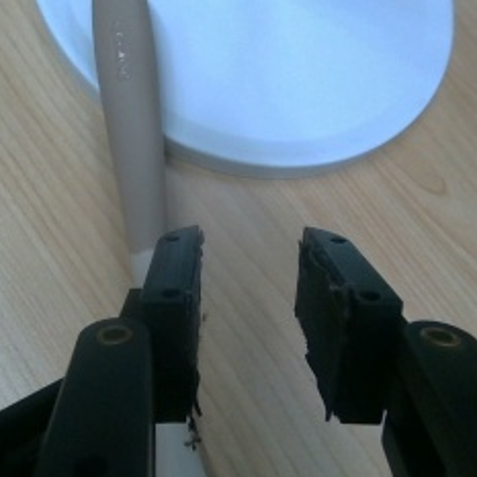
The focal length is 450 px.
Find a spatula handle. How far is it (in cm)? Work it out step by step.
Position in the image: (132, 123)
Opposite edges: (108, 144), (163, 136)
Size in pixels = √((163 - 108)² + (144 - 136)²) = 56 px
Actual size ≈ 2.1 cm
Distance = focal length × actual size / size in pixels = 450 × 2.1 / 56 = 16.9 cm
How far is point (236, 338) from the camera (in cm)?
18.0
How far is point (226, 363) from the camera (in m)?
0.177
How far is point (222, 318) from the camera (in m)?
0.181
